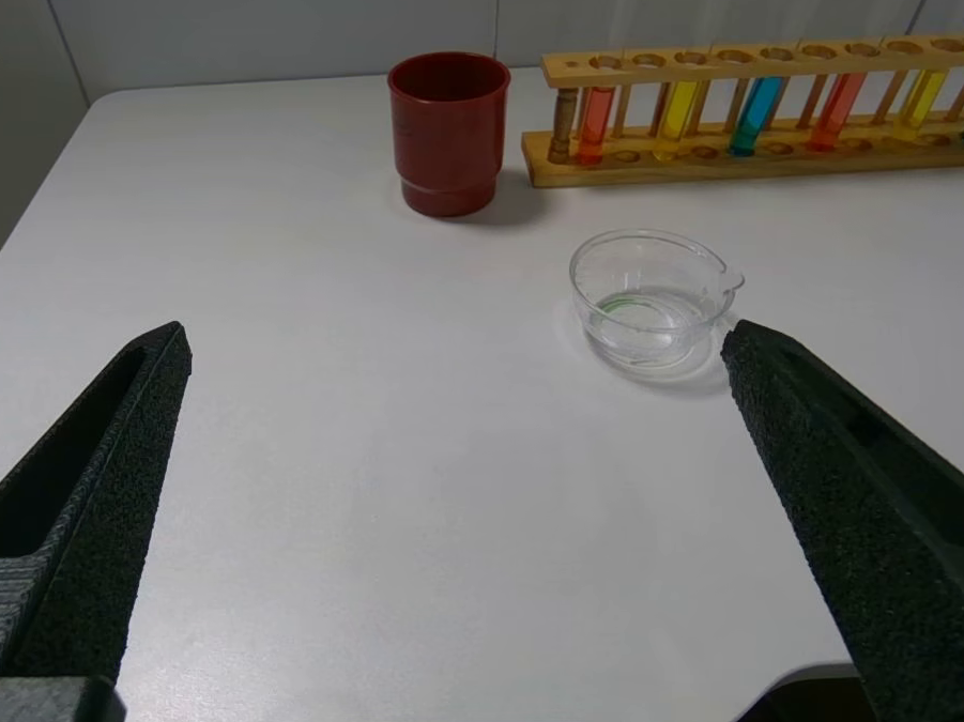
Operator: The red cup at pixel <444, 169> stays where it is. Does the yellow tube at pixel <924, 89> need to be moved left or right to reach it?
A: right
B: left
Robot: B
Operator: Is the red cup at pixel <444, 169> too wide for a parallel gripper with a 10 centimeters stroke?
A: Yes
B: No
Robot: B
